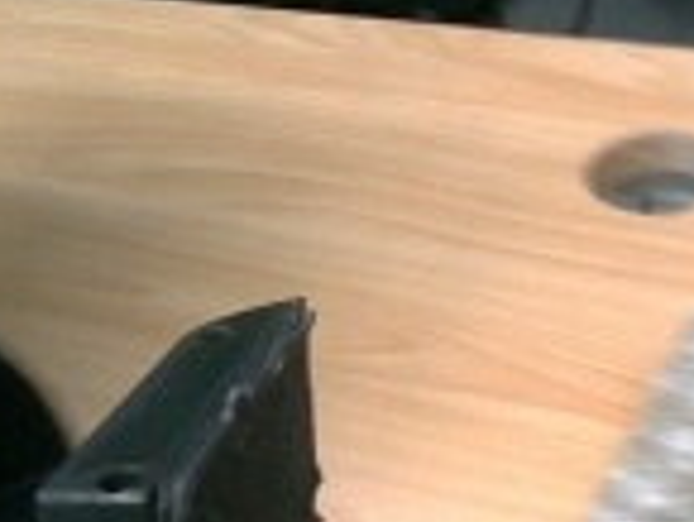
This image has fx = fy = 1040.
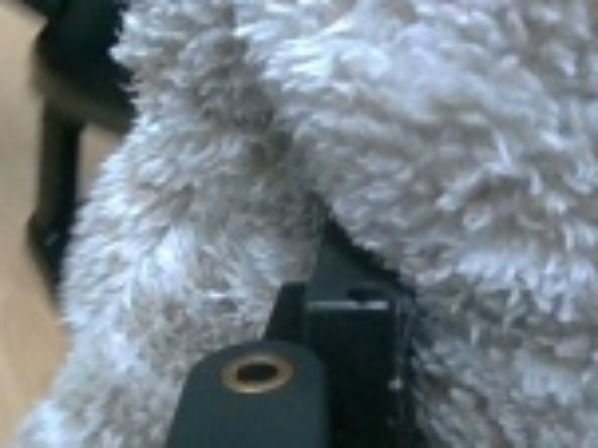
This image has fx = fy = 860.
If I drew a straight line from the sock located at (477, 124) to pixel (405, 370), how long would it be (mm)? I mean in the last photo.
24 mm
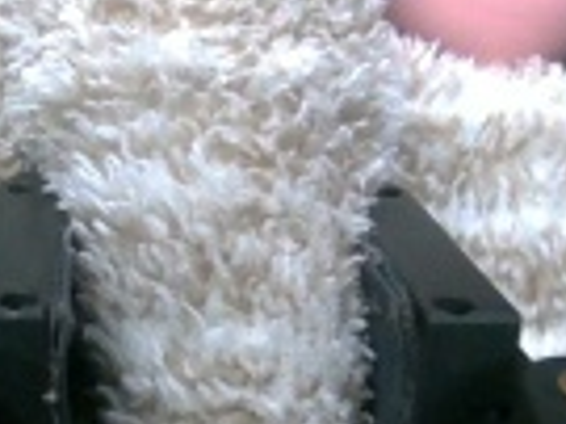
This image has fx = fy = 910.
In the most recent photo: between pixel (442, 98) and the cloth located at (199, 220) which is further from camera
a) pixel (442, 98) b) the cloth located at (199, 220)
a
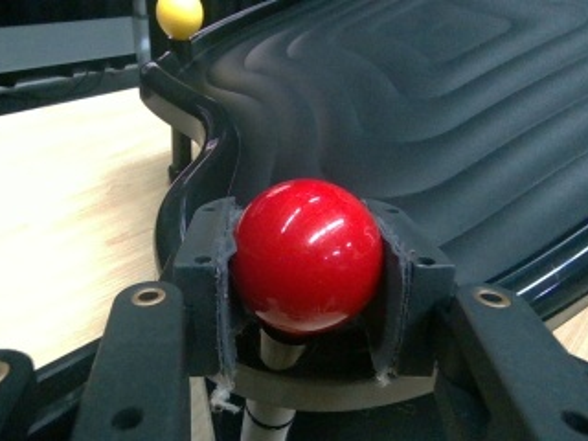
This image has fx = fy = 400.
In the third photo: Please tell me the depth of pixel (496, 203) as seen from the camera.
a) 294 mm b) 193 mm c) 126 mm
c
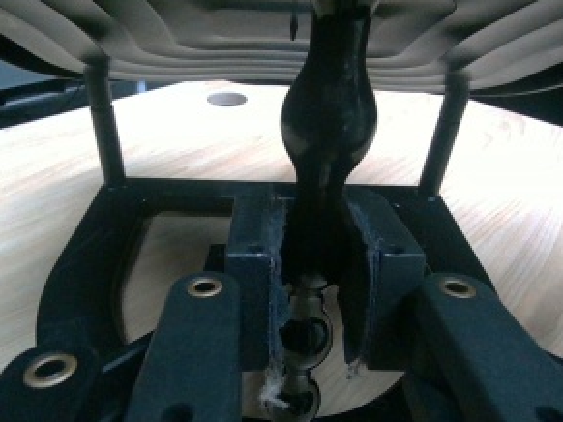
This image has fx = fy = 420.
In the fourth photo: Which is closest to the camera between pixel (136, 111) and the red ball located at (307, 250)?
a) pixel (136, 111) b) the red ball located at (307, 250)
b
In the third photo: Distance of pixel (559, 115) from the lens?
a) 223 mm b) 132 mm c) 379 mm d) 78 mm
b
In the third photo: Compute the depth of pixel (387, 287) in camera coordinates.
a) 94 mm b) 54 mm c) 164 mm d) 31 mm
a
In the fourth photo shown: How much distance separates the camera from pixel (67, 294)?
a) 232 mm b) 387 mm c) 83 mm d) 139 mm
a
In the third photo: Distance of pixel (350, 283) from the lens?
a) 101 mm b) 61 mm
a
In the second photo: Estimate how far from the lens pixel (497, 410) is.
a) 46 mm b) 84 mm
b
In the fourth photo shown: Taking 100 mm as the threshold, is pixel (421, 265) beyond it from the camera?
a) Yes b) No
b
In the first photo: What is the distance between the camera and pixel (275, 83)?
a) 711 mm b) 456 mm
b
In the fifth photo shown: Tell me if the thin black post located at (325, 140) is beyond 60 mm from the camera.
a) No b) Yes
b
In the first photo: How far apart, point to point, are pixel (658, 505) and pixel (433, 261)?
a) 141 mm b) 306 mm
a
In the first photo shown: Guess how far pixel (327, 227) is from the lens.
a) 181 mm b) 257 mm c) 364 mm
c
